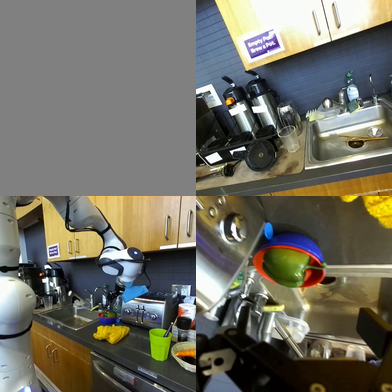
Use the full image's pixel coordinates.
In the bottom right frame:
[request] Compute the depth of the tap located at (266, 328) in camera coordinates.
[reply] I'd estimate 0.706 meters.
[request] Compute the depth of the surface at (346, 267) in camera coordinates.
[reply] I'd estimate 0.431 meters.
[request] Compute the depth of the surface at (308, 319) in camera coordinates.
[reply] I'd estimate 1.007 meters.
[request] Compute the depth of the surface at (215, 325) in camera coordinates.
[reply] I'd estimate 0.639 meters.
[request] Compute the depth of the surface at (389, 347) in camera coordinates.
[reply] I'd estimate 0.105 meters.
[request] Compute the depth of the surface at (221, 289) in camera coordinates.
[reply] I'd estimate 0.247 meters.
